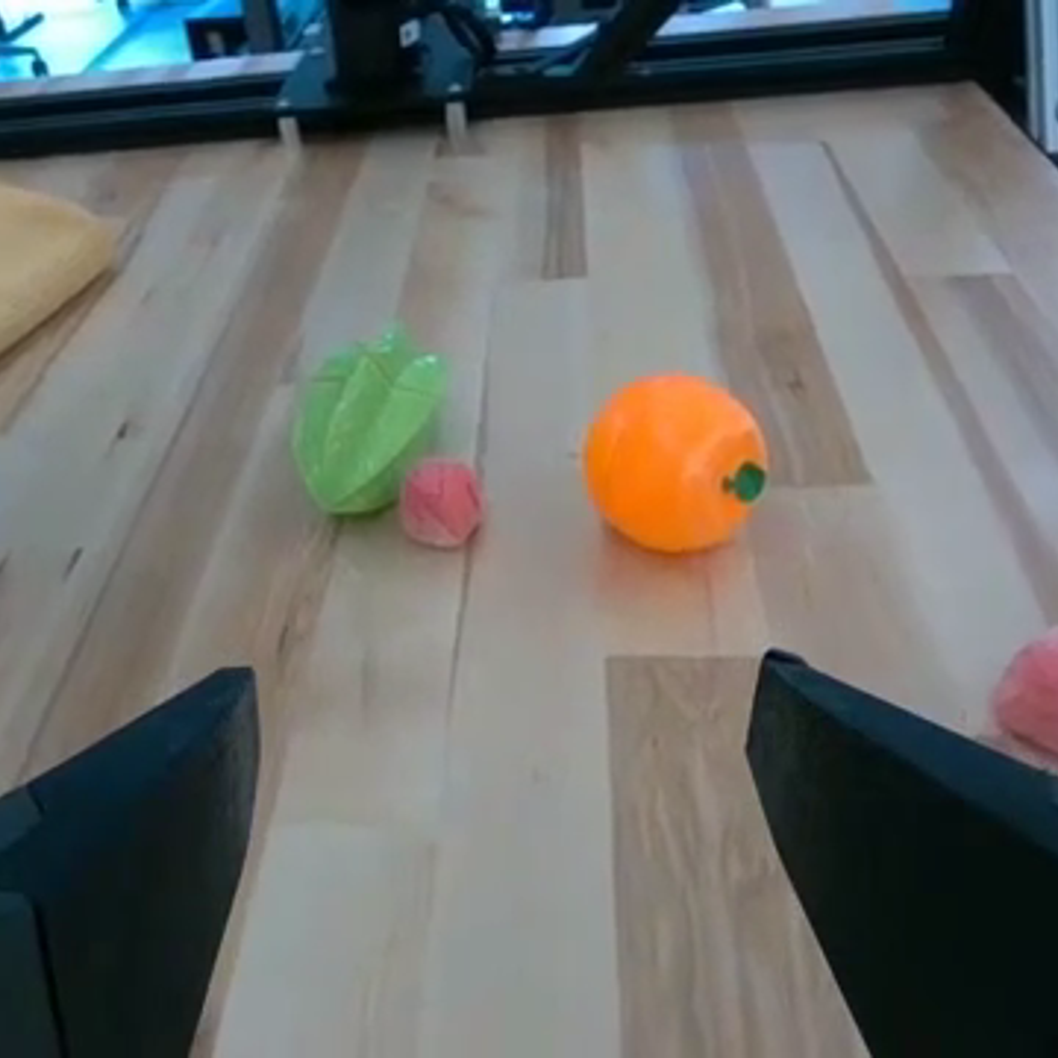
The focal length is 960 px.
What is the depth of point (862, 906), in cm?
8.3
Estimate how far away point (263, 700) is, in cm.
28.7
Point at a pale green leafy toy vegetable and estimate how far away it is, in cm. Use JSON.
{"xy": [377, 386], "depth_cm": 33.3}
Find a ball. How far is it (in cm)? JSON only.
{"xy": [442, 501], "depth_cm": 31.5}
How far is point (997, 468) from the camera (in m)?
0.32
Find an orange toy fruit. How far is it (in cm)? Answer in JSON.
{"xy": [677, 442], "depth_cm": 28.3}
